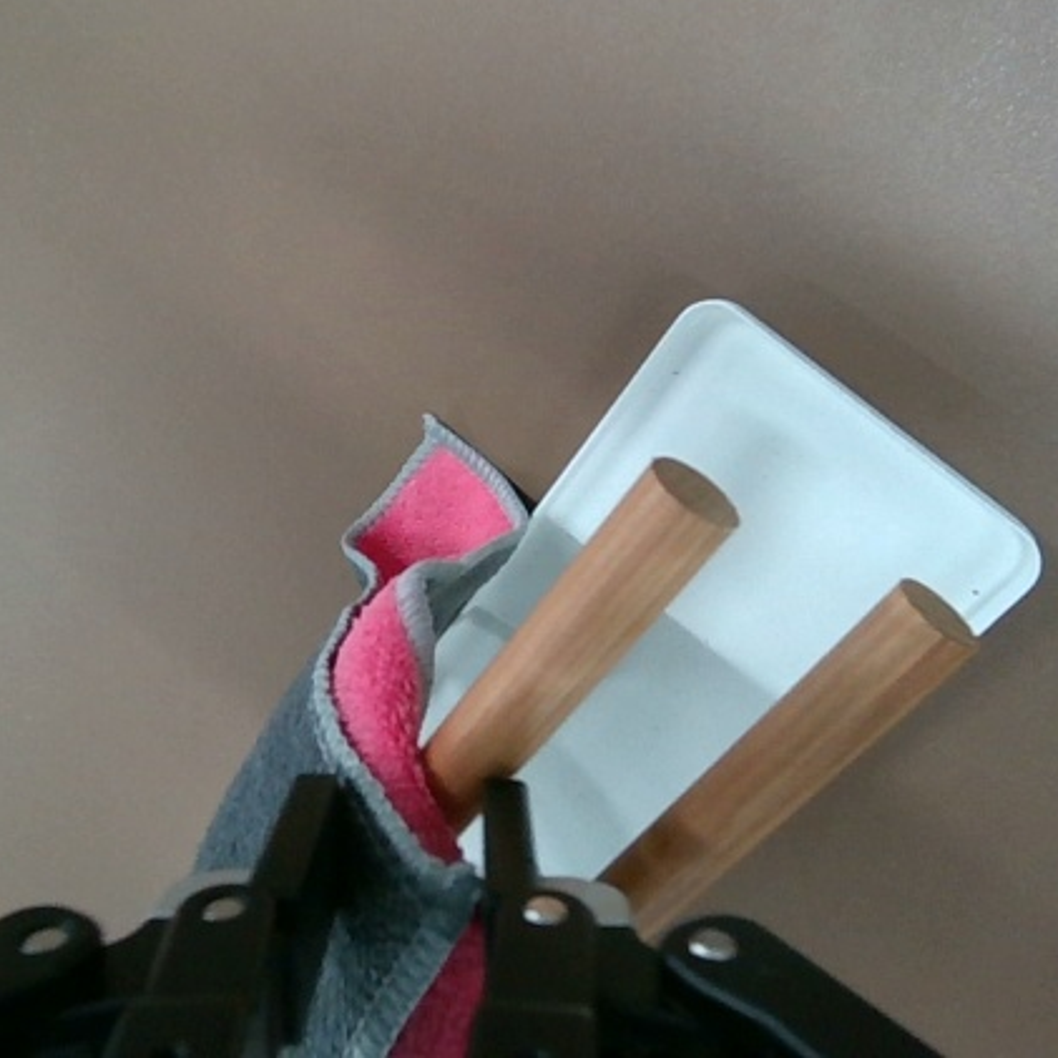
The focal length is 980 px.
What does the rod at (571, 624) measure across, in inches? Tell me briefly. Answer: The real-world width of the rod at (571, 624) is close to 0.6 inches.
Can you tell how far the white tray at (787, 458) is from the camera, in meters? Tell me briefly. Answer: The distance between the lens and the white tray at (787, 458) is 0.248 meters.
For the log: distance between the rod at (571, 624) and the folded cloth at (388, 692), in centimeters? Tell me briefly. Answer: The straight-line distance between the rod at (571, 624) and the folded cloth at (388, 692) is 3.8 centimeters.
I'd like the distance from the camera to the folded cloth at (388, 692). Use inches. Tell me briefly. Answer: In this image, the depth of the folded cloth at (388, 692) is roughly 6.6 inches.
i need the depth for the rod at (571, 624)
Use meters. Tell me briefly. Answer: The rod at (571, 624) sits 0.147 meters from the camera.
